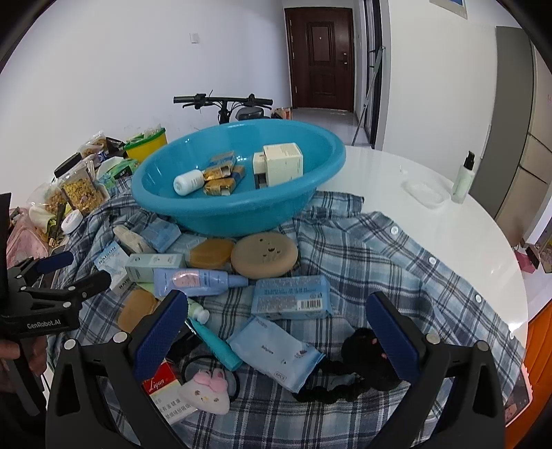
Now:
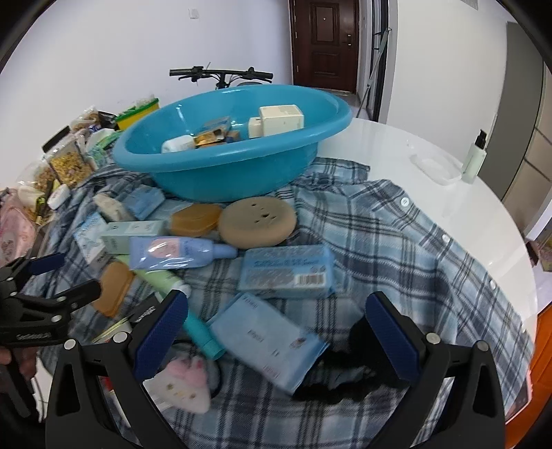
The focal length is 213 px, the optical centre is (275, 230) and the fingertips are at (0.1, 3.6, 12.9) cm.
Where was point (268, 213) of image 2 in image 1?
[274, 247]
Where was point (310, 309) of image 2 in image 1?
[310, 328]
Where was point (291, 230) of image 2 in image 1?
[293, 262]
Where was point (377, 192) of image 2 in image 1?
[369, 224]
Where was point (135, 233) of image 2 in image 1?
[158, 265]
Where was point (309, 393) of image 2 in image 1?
[311, 393]
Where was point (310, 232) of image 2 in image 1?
[310, 263]
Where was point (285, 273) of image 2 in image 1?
[290, 299]
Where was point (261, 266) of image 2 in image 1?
[269, 294]
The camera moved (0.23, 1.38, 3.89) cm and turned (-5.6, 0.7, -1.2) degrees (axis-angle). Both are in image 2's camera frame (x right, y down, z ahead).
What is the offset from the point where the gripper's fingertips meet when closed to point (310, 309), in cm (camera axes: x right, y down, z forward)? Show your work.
In image 1: (310, 328)
Lens distortion: small
With the camera's turn undone = (310, 328) rotated by (5.6, -0.7, 1.2) degrees = (304, 304)
Parallax in x = 304 - 310 = -6 px, too small to triangulate
Estimated depth ~ 16.5 cm
Right of the camera ~ 2.9 cm
Down from the camera ~ 6.5 cm
From the fingertips = (right, down, depth) - fingertips = (2.9, 6.5, 16.5) - (0.1, 3.6, 12.9) = (2.8, 2.9, 3.6) cm
If I closed now, would that point be between the fingertips? no
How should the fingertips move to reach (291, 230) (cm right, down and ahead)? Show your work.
In image 1: (293, 262)
Lens distortion: too large to triangulate
Estimated depth ~ 20.5 cm
Right of the camera = (x - centre x) * depth / focal length = (291 - 275) * 20.5 / 213 = 1.5 cm
Down from the camera = (y - centre y) * depth / focal length = (230 - 230) * 20.5 / 213 = 0.0 cm
From the fingertips = (right, down, depth) - fingertips = (1.5, 0.0, 20.5) - (0.1, 3.6, 12.9) = (1.4, -3.6, 7.6) cm
If I closed now, would that point be between the fingertips? no
